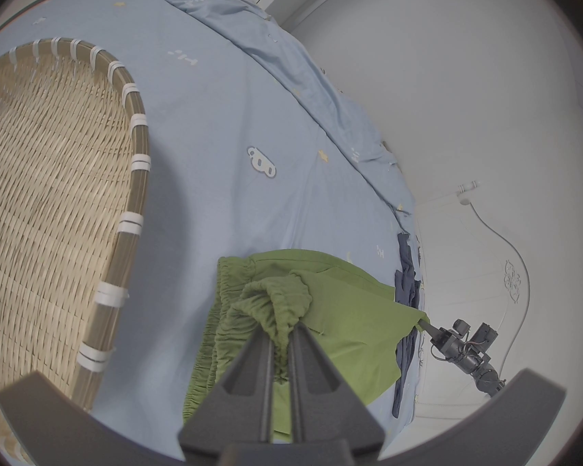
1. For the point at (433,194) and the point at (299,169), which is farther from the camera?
the point at (433,194)
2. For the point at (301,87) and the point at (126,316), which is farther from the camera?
the point at (301,87)
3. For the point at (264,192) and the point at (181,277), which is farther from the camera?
the point at (264,192)
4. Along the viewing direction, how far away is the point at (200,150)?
6.7in
